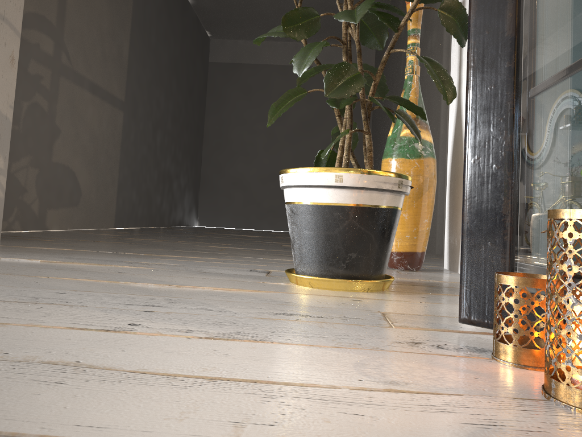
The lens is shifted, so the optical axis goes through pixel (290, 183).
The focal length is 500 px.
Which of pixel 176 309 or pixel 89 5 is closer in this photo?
pixel 176 309

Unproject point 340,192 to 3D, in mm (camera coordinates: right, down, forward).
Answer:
(118, 20, 1209)

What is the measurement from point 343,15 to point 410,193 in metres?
0.89

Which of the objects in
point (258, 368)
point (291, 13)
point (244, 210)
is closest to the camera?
point (258, 368)

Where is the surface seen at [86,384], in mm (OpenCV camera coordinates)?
(-187, 183, 460)

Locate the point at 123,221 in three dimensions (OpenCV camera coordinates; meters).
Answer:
(-1.60, 0.35, 4.80)

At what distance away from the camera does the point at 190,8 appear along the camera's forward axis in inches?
267

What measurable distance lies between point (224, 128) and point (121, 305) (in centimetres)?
720

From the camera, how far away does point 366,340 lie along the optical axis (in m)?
0.71

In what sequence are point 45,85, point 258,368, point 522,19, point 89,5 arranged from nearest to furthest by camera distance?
1. point 258,368
2. point 522,19
3. point 45,85
4. point 89,5

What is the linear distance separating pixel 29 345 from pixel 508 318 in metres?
0.61

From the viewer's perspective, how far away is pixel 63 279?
3.79 feet

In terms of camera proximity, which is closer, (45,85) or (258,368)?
(258,368)

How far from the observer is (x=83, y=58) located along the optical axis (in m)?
3.84

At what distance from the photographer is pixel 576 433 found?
413mm

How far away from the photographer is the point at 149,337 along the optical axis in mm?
654

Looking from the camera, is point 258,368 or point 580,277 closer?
point 258,368

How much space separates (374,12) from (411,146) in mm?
693

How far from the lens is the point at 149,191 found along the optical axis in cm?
551

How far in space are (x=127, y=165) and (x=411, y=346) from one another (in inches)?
178

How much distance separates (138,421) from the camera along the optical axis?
39 cm

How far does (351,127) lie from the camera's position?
135 centimetres

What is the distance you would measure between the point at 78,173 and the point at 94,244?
172 cm
